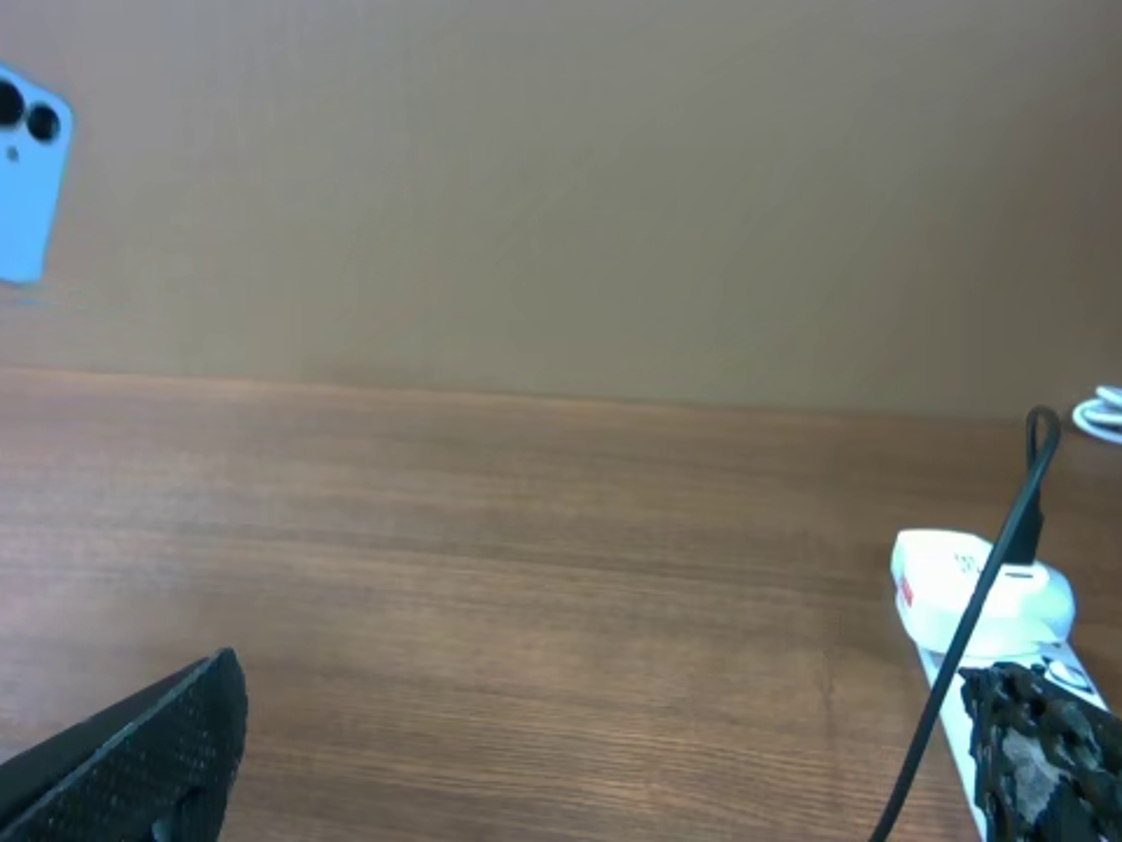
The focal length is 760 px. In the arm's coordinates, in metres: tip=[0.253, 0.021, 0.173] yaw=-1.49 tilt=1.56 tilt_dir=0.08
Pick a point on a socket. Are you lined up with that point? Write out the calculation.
Socket: pixel (964, 578)
Going straight down, the gripper lands: below the image
Offset right in the image ≈ 0.158 m
Offset up in the image ≈ 0.202 m
Image right, in the arm's axes = (cos(yaw), sin(yaw)) = (cos(-1.49), sin(-1.49)) = (0.081, -0.997)
Image up, in the arm's axes = (-sin(yaw), cos(yaw)) = (0.997, 0.081)
Move = offset right × image right + offset up × image up = 0.158 × (0.081, -0.997) + 0.202 × (0.997, 0.081) = (0.214, -0.141) m
Goal = tip + move = (0.253, 0.021) + (0.214, -0.141) = (0.467, -0.120) m
Length of the move = √(0.214² + (-0.141)²) = 0.256 m
Lined up (within 0.02 m)? 0.256 ≥ 0.02, so no
